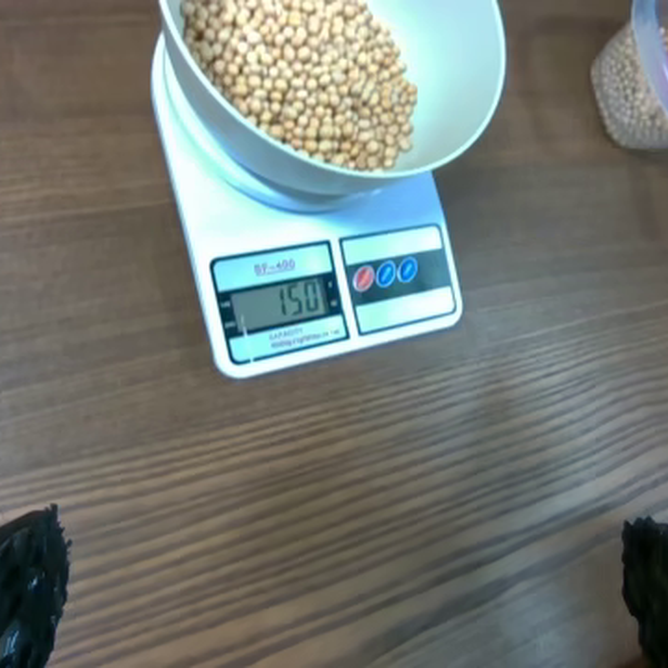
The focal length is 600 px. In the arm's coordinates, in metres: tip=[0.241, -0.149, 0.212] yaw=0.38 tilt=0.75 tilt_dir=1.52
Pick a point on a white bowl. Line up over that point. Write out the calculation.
White bowl: at (446, 30)
Going straight down, the gripper lands at: (191, 490)
Error right in the picture ~ 0.107 m
Error up in the picture ~ 0.241 m
Picture right, in the arm's axes = (cos(yaw), sin(yaw)) = (cos(0.38), sin(0.38)) = (0.929, 0.371)
Picture up, in the arm's axes = (-sin(yaw), cos(yaw)) = (-0.371, 0.929)
Move = error right * picture right + error up * picture up = 0.107 * (0.929, 0.371) + 0.241 * (-0.371, 0.929) = (0.010, 0.264) m
Goal = tip + move = (0.241, -0.149) + (0.010, 0.264) = (0.251, 0.115) m
Length of the move = sqrt(0.010**2 + 0.264**2) = 0.264 m
Already lined up (within 0.02 m)? 0.264 >= 0.02, so no
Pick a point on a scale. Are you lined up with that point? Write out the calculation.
Scale: at (323, 269)
Going straight down, the gripper lands at: (191, 490)
Error right in the picture ~ 0.060 m
Error up in the picture ~ 0.117 m
Picture right, in the arm's axes = (cos(yaw), sin(yaw)) = (cos(0.38), sin(0.38)) = (0.929, 0.371)
Picture up, in the arm's axes = (-sin(yaw), cos(yaw)) = (-0.371, 0.929)
Move = error right * picture right + error up * picture up = 0.060 * (0.929, 0.371) + 0.117 * (-0.371, 0.929) = (0.012, 0.131) m
Goal = tip + move = (0.241, -0.149) + (0.012, 0.131) = (0.253, -0.018) m
Length of the move = sqrt(0.012**2 + 0.131**2) = 0.132 m
Lined up (within 0.02 m)? 0.132 >= 0.02, so no
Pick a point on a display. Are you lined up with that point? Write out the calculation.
Display: at (281, 305)
Going straight down, the gripper lands at: (191, 490)
Error right in the picture ~ 0.038 m
Error up in the picture ~ 0.096 m
Picture right, in the arm's axes = (cos(yaw), sin(yaw)) = (cos(0.38), sin(0.38)) = (0.929, 0.371)
Picture up, in the arm's axes = (-sin(yaw), cos(yaw)) = (-0.371, 0.929)
Move = error right * picture right + error up * picture up = 0.038 * (0.929, 0.371) + 0.096 * (-0.371, 0.929) = (0.000, 0.103) m
Goal = tip + move = (0.241, -0.149) + (0.000, 0.103) = (0.241, -0.046) m
Length of the move = sqrt(0.000**2 + 0.103**2) = 0.103 m
Lined up (within 0.02 m)? 0.103 >= 0.02, so no
